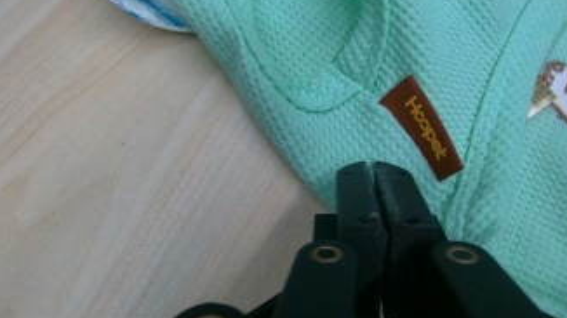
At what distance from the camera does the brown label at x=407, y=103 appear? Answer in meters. 0.108m
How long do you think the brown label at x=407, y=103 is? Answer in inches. 1.2in
